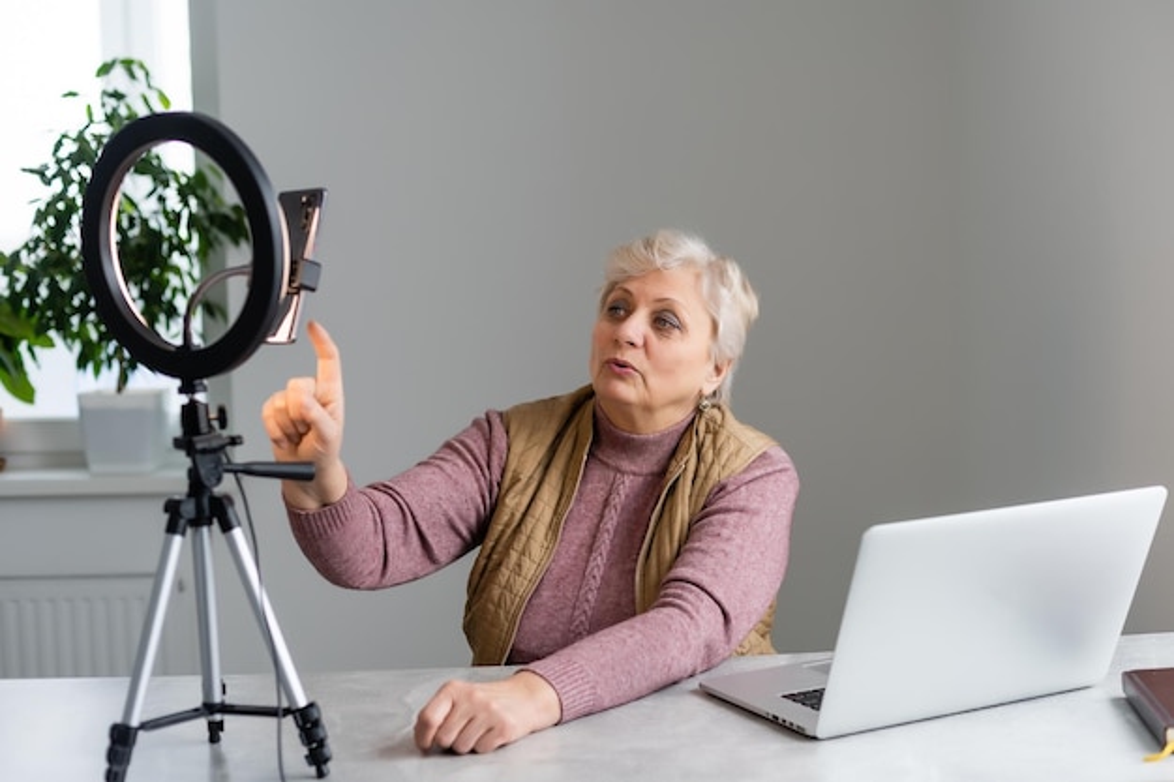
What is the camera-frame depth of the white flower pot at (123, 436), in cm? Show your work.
Opposite edges: (80, 431), (168, 431)
Actual span parallel to the image plane ≈ 19.3 cm
Span in the image = 168 − 80 = 88 px
Focal length ≈ 1490 px
Depth = focal length × actual span / span in the image = 1490 × 19.3 / 88 = 326.8 cm
